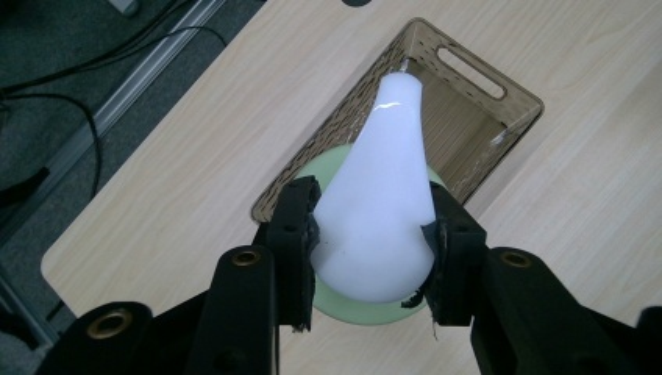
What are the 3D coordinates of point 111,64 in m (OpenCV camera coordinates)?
(-0.744, -0.417, 1.146)

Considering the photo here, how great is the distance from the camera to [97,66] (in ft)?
3.779

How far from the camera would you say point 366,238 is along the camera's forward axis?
0.085 metres

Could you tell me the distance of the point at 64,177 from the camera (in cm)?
112.5

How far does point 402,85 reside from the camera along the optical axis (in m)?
0.092

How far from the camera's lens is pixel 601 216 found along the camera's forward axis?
36.0 centimetres

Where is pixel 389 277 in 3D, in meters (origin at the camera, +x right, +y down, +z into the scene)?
(0.015, 0.023, 0.085)

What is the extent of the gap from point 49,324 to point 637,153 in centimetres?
149.9

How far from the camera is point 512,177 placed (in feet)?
1.235

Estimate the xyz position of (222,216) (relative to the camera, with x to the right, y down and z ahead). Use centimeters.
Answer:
(-13.1, 3.6, 41.4)

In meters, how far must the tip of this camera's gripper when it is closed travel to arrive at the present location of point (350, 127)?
0.301

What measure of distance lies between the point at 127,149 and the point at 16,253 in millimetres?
513

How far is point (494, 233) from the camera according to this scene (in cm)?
37.3

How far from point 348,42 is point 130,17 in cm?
110.0

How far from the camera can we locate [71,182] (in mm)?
1121

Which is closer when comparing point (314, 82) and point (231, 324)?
point (231, 324)

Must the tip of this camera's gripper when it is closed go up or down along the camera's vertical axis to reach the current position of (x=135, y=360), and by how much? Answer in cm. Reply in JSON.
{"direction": "down", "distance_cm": 1.9}

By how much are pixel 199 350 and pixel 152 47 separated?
132.3 cm

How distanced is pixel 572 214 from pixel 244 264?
0.408m

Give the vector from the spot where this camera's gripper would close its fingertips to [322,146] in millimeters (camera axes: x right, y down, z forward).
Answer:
(-18, -52, 264)

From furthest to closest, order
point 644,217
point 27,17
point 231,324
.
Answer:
point 27,17
point 644,217
point 231,324

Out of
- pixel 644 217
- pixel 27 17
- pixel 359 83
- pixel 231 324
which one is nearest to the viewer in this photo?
pixel 231 324

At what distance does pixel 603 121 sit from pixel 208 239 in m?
0.475

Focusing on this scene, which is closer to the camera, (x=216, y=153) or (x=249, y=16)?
(x=216, y=153)

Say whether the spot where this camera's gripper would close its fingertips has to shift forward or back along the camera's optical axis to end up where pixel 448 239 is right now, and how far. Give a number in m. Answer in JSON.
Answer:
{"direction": "back", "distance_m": 0.035}

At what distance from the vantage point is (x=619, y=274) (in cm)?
35.2

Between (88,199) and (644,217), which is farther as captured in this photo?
(88,199)
